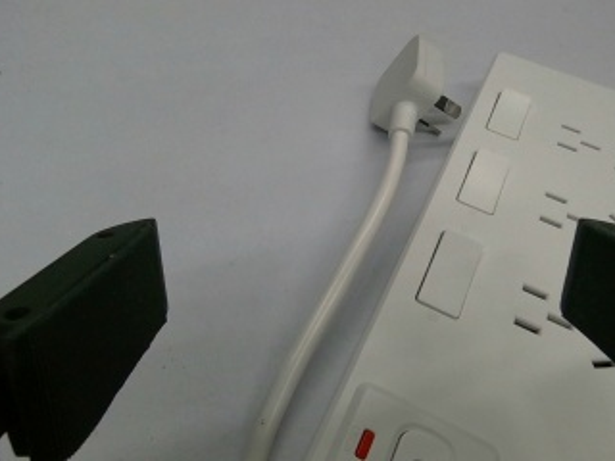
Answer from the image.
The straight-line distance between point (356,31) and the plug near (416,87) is 9.9 cm.
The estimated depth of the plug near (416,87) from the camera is 17.4 cm.
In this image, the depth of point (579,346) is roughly 11.8 cm.
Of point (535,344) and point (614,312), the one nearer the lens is point (614,312).
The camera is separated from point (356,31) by 25.1 cm.
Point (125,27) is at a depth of 24.3 cm.
